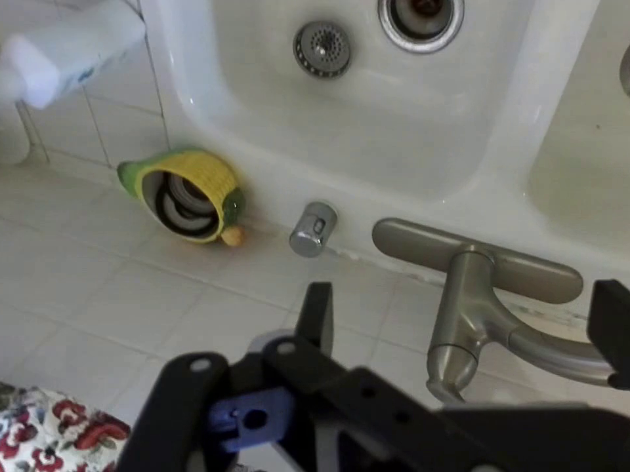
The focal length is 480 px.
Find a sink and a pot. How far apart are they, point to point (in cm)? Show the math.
Sink: pixel (545, 111), depth ~ 42.1 cm
Pot: pixel (207, 172), depth ~ 56.2 cm
Gap in the image plane ~ 34.6 cm
Depth gap = 56.2 - 42.1 = 14.1 cm
Distance = sqrt(gap in the image plane**2 + depth gap**2) = sqrt(34.6**2 + 14.1**2) = 37.4 cm
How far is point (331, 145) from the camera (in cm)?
56.6
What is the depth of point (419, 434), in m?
0.080
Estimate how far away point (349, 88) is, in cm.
55.3
